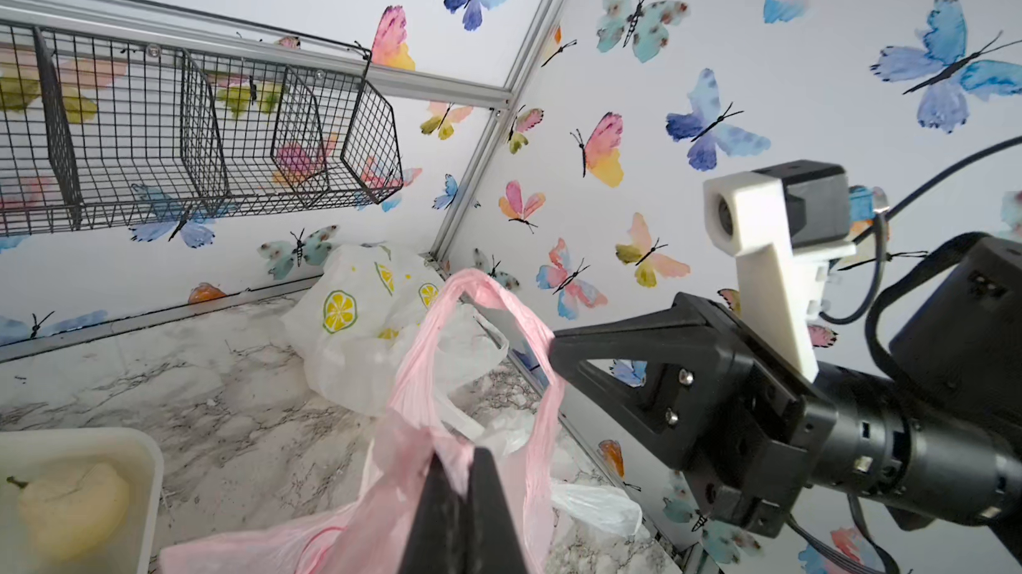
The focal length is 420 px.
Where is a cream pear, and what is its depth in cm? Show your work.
Location: (73, 507)
Endpoints: (60, 462), (94, 548)
Size in pixels = sqrt((94 - 60)^2 + (548 - 462)^2) = 92 px
Real size ≈ 8.4 cm
Depth = focal length * real size / size in pixels = 420 * 8.4 / 92 = 38.3 cm
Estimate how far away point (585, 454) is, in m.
0.768
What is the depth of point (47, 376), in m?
0.510
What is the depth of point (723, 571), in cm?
69.8
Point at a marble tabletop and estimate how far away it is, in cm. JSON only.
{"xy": [210, 396], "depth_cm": 57.2}
